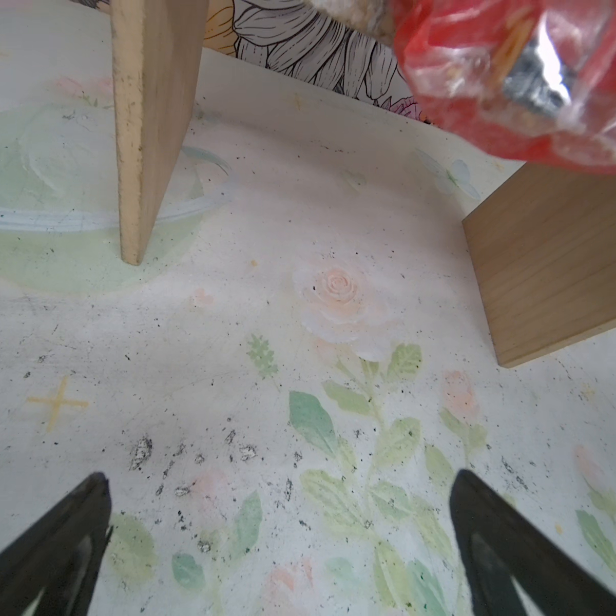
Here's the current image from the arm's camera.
Self-check: in my camera frame, up or down to aim at the red-ended spaghetti pack seen at (557, 82)?
=> Up.
How far must I translate sideways so my jaws align with the red-ended spaghetti pack seen at (557, 82)? No need to be exact.
=> Right 7 cm.
what's the forward distance to the red-ended spaghetti pack seen at (557, 82) from the fingertips along the approach axis
No need to be exact.
=> Approx. 3 cm.
